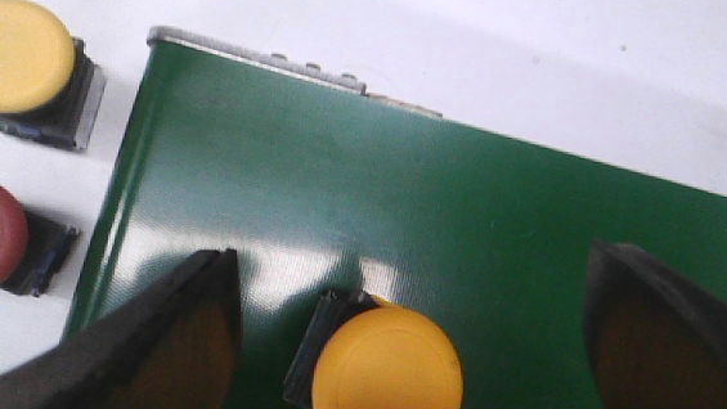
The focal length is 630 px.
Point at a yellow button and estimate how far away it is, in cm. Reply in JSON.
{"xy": [35, 41], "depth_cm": 21.0}
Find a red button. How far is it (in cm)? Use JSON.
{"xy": [13, 216], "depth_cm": 19.9}
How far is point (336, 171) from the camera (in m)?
0.234
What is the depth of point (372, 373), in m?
0.161
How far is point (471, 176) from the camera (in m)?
0.248
